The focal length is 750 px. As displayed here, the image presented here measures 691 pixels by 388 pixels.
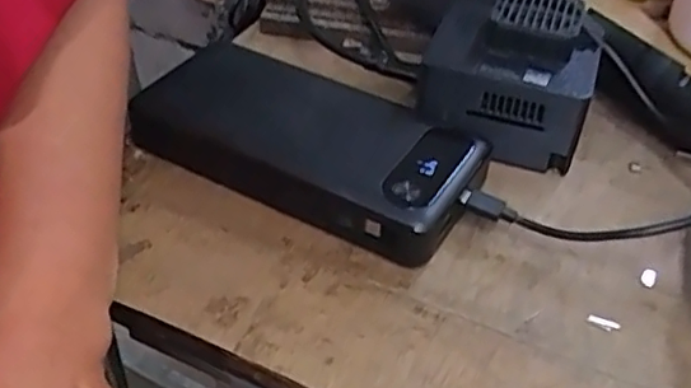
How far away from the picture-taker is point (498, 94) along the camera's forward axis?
1.079ft

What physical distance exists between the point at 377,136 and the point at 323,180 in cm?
3.4

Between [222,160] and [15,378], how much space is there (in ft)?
0.44

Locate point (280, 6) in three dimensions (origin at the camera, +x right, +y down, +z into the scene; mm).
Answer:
(-38, -109, 432)

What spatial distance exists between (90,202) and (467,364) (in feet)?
0.49

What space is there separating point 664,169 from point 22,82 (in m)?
0.28

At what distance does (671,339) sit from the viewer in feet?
0.92

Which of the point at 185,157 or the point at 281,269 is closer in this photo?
the point at 281,269

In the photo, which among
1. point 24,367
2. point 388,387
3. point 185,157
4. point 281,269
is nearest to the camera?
point 24,367

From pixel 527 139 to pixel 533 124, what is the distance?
0.01 meters

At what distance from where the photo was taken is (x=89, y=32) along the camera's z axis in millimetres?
306

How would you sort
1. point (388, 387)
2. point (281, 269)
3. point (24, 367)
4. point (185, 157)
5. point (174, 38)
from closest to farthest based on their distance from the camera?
point (24, 367)
point (388, 387)
point (281, 269)
point (185, 157)
point (174, 38)

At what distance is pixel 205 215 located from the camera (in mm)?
320

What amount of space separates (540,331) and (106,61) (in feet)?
0.68

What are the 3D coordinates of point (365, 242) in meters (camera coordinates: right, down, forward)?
(0.008, 0.020, 0.303)

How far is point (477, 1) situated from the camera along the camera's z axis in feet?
1.25

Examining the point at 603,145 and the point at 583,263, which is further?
the point at 603,145

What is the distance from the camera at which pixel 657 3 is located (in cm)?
45.0

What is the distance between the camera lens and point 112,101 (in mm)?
313

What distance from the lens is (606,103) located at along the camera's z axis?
1.258 ft

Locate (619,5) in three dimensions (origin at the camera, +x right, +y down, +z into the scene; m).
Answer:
(0.171, -0.118, 0.466)

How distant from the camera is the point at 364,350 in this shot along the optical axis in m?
0.27

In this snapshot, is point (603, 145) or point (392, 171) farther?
point (603, 145)
